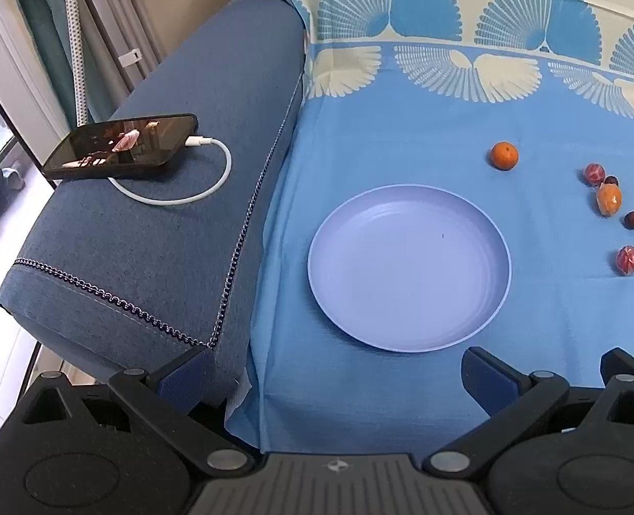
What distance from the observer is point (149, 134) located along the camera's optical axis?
317mm

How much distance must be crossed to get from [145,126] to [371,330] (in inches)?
11.59

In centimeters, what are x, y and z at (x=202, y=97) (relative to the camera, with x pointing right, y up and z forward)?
(-13.1, 18.0, 38.7)

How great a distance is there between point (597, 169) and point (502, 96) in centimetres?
22.5

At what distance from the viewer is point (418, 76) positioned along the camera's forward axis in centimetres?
60.4

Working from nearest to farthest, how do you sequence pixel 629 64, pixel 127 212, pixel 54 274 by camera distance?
pixel 54 274, pixel 127 212, pixel 629 64

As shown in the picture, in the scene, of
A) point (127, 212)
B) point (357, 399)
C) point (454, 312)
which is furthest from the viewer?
point (454, 312)

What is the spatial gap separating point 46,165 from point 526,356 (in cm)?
51.5

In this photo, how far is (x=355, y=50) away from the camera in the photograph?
0.63 m

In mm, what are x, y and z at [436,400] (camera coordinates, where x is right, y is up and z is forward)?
(103, -125, 304)

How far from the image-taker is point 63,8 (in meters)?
0.51

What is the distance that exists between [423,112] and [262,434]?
0.50 meters

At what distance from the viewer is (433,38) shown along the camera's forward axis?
603 millimetres

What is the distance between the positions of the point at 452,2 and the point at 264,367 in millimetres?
673

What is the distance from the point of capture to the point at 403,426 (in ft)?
0.97

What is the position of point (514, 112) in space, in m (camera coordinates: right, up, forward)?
(0.313, 0.234, 0.515)

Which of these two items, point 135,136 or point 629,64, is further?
point 629,64

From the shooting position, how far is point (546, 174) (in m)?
0.43

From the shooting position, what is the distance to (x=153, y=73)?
0.44 metres

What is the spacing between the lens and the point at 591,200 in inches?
15.50

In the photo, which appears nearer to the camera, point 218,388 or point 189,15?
point 218,388

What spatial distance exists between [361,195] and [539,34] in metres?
0.54

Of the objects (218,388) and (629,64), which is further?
(629,64)
